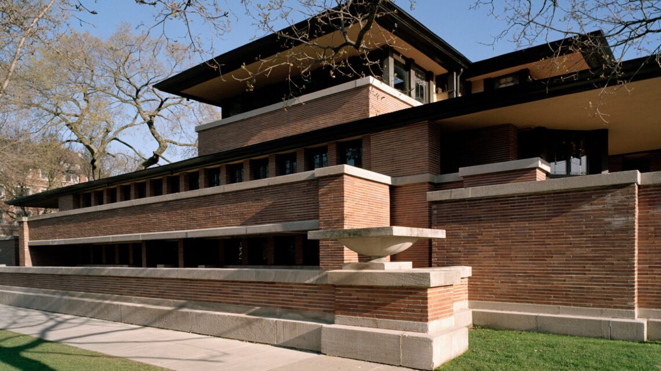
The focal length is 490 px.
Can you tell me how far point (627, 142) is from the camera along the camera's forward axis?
17859 millimetres

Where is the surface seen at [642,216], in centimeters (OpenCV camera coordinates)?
(623, 63, 980)

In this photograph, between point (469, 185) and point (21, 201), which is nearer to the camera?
point (469, 185)

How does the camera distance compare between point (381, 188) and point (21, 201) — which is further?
point (21, 201)

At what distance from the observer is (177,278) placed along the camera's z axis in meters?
13.6

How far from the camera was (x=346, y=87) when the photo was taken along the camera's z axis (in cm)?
1731

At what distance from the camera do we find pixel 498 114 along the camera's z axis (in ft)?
45.4

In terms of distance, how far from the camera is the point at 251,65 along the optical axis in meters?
19.8

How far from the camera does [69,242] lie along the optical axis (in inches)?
947

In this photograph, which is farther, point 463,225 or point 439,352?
point 463,225

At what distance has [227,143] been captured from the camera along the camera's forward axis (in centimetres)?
2183

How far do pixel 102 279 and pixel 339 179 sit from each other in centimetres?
933

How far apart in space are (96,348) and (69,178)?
4729 cm

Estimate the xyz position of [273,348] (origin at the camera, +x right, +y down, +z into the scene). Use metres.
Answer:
(-1.23, 3.50, 10.53)

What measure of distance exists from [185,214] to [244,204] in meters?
3.50

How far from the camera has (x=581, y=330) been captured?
9.88 m

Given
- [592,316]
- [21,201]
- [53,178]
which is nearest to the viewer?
[592,316]

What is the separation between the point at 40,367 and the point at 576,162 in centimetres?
1524

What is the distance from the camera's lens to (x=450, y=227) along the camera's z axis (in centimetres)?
1211

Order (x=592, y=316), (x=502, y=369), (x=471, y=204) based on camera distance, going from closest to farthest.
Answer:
(x=502, y=369), (x=592, y=316), (x=471, y=204)

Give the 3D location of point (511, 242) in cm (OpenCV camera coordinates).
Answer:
(411, 129, 1117)

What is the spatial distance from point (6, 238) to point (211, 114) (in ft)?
59.4

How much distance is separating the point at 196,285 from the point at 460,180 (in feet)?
25.8
